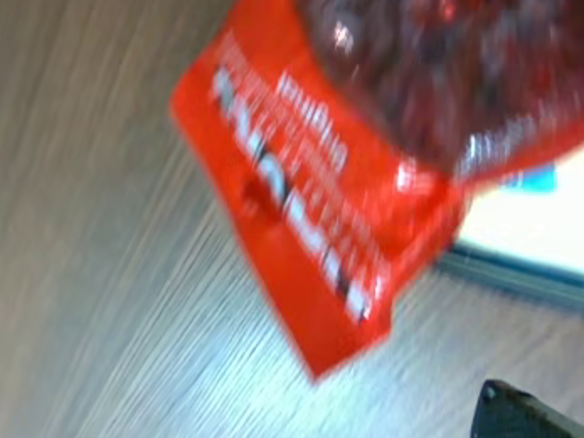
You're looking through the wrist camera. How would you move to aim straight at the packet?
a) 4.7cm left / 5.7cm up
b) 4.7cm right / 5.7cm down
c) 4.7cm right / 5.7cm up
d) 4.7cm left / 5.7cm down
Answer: c)
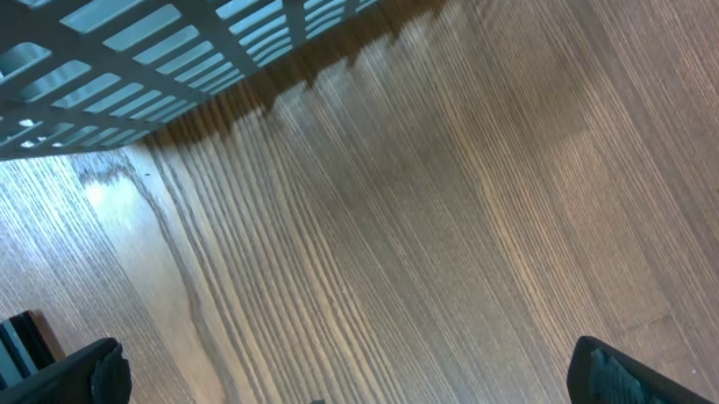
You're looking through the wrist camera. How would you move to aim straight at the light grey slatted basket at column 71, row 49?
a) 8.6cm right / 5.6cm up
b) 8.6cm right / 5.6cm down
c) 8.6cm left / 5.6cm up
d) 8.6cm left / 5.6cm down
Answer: c)
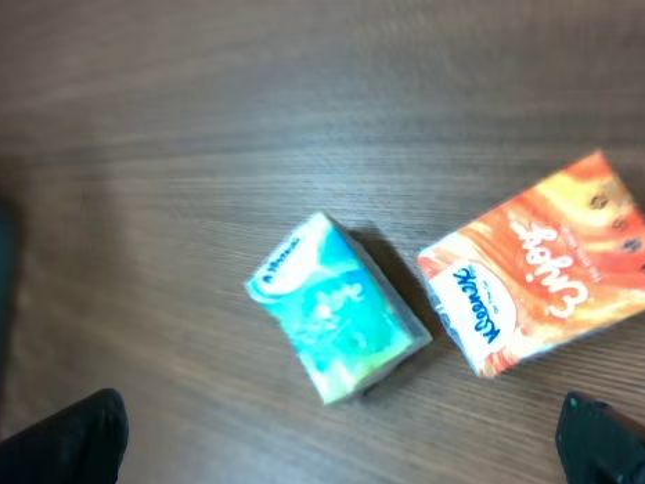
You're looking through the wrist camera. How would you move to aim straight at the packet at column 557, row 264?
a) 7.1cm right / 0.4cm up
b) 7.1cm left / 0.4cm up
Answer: a)
